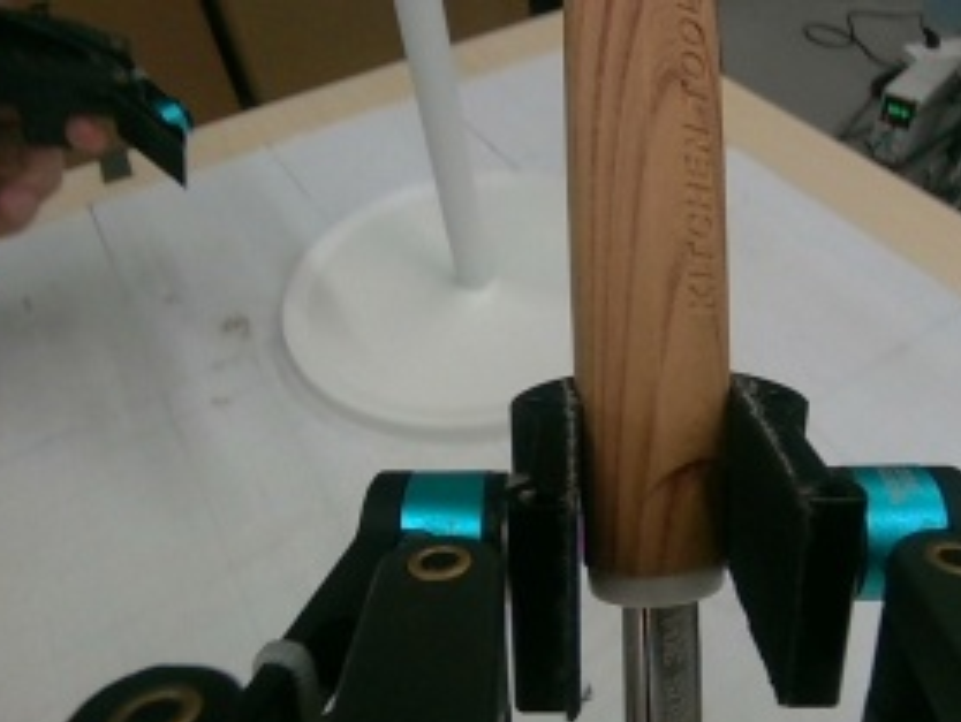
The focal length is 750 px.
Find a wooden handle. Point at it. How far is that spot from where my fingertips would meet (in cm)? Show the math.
Where the fingertips would meet: pixel (632, 457), depth ≈ 11.2 cm
Wooden handle: pixel (641, 67), depth ≈ 9.4 cm
Forward = object depth − fingertip depth = 9.4 − 11.2 = -1.8 cm
Right of the fingertips ≈ 0.0 cm
Down from the fingertips ≈ -5.0 cm
Straight-line distance = √(forward² + right² + down²) = √((-1.8)² + 0.0² + (-5.0)²) = 5.3 cm
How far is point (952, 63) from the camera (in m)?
1.56
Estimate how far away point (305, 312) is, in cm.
40.1
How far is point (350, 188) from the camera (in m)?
0.49
